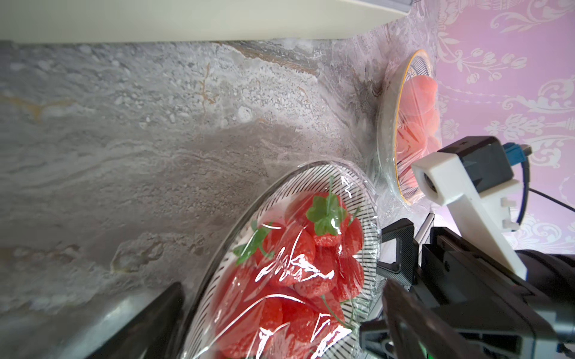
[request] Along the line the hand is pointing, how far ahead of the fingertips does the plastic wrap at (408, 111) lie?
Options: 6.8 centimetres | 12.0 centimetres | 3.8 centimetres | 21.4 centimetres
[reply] 21.4 centimetres
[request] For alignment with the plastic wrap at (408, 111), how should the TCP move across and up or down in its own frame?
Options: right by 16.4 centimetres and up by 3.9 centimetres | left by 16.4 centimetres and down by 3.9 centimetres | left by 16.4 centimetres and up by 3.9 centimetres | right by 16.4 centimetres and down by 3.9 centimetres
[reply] right by 16.4 centimetres and up by 3.9 centimetres
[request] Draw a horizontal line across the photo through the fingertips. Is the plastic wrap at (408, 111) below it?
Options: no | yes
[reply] no
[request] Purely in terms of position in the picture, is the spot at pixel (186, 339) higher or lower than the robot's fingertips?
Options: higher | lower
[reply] lower
